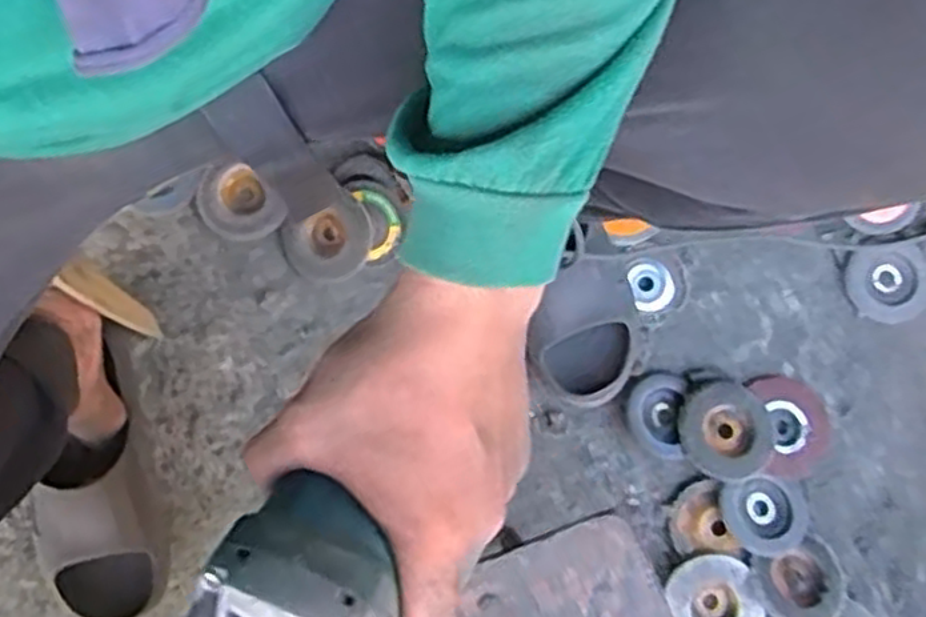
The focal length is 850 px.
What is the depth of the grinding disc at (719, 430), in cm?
84.4
